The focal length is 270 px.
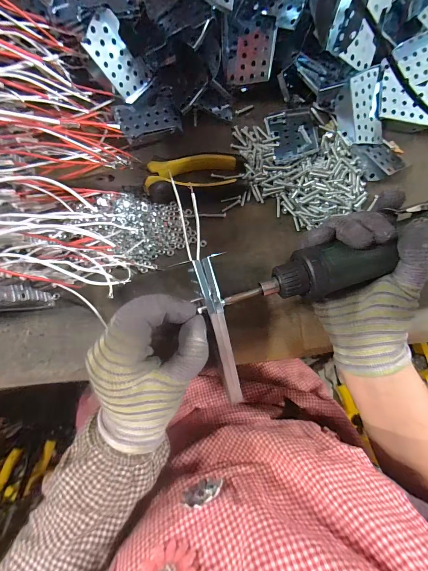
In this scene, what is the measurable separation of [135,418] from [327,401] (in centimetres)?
28.1

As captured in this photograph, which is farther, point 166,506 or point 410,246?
point 166,506

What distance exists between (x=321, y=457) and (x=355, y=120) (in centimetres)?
31.9

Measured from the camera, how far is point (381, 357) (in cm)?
23.4

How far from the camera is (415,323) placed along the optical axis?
282mm

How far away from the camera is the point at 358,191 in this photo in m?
0.29

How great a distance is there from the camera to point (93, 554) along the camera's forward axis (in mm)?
217

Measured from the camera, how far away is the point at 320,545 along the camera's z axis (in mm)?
165

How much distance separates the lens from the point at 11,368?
0.862ft

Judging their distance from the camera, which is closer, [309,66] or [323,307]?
[323,307]

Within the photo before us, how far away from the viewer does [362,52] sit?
25.6cm

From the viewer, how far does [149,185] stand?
0.894 ft

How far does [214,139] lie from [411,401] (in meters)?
0.33

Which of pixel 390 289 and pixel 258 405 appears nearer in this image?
pixel 390 289

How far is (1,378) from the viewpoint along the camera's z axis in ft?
0.87

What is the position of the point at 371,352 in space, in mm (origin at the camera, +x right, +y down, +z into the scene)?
(136, 58, 234)

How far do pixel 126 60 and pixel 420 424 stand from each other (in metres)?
0.45

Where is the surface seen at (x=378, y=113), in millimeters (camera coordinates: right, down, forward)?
(173, -180, 285)

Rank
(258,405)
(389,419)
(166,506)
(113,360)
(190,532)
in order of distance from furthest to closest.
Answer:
1. (258,405)
2. (389,419)
3. (166,506)
4. (190,532)
5. (113,360)

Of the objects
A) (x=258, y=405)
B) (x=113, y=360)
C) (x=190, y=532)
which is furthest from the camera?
(x=258, y=405)

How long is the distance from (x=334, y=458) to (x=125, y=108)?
1.259 ft

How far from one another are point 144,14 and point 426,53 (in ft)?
0.93

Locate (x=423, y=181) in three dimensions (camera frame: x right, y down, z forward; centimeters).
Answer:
(22.6, -11.2, 29.3)
